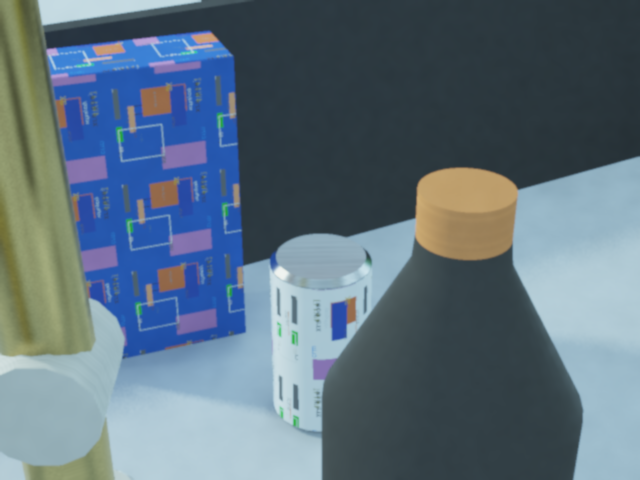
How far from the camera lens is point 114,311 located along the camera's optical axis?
72.4cm

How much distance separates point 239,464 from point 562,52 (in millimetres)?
645

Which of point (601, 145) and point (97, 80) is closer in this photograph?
point (97, 80)

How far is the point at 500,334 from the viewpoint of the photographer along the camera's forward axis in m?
0.301

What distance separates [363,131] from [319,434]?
1.337ft

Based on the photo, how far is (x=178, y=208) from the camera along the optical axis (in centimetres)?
70.4

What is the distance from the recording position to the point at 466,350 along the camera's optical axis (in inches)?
11.77

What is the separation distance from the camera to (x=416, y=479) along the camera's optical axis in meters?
0.302

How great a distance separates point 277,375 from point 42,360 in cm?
21.8

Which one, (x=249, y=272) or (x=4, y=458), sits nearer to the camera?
(x=4, y=458)

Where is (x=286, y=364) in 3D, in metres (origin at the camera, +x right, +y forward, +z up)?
(-0.022, 0.652, -0.082)

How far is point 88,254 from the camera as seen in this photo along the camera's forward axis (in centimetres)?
69.5

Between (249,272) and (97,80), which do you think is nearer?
(97,80)

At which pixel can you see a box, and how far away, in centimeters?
(155, 184), 68.9 centimeters

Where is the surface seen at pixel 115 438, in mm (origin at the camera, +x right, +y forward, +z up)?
(-138, 669, -134)

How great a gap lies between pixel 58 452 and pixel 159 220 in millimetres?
238

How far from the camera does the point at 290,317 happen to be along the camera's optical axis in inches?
24.81

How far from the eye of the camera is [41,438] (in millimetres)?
494
